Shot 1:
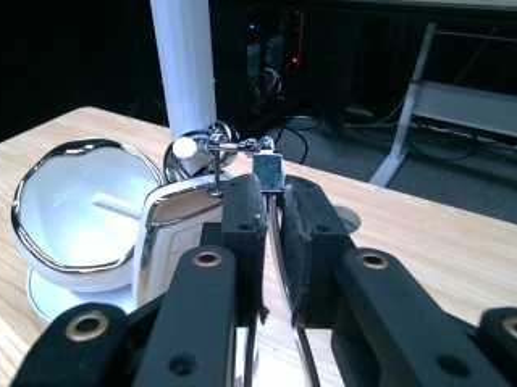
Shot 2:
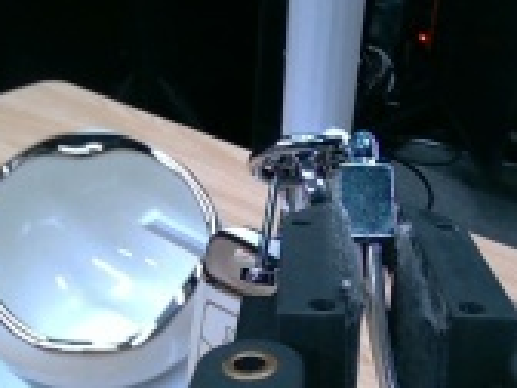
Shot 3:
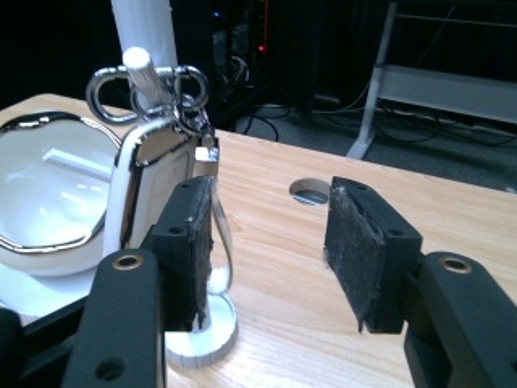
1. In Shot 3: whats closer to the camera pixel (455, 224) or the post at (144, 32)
The post at (144, 32) is closest.
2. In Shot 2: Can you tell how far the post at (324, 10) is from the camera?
Roughly 179 mm from the viewpoint.
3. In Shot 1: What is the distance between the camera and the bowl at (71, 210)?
Roughly 323 mm.
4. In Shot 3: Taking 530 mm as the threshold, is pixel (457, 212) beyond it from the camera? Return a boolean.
False
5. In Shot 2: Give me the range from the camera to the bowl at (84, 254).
About 393 mm.
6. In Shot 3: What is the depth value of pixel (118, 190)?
120 mm from the camera.
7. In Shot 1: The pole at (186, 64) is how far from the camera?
The camera is 132 mm from the pole at (186, 64).
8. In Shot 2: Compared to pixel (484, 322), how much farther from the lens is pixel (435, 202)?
The gap is 1789 mm.
